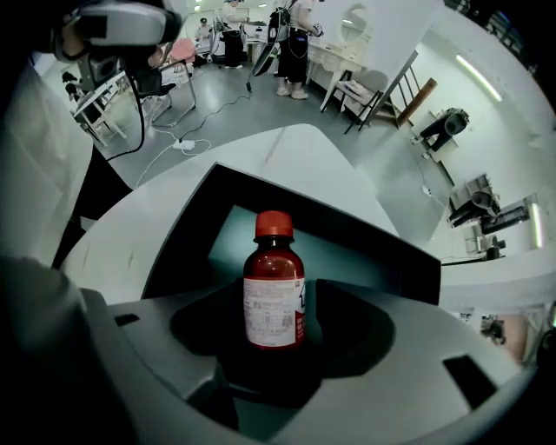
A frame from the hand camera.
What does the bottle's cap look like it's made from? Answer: It looks like red plastic.
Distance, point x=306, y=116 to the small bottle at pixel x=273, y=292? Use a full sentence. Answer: The real-world distance between point x=306, y=116 and the small bottle at pixel x=273, y=292 is approximately 75.6 inches.
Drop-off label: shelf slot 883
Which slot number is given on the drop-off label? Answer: The label gives shelf slot 883.
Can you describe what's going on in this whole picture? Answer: A gripper at the bottom of the view is around a small reddish-brown bottle with a red cap, with a dark open box or tray behind it on a pale table. Beyond the table is a bright room with a grey floor, chairs, cables, people and some black equipment.
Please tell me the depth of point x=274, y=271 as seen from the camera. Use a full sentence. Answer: The depth of point x=274, y=271 is 3.0 inches.
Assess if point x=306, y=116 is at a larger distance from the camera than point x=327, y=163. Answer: yes
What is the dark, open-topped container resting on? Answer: It is resting on a pale tabletop.
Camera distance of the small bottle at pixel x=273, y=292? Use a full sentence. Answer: The photo places the small bottle at pixel x=273, y=292 at a depth of 2.8 inches.
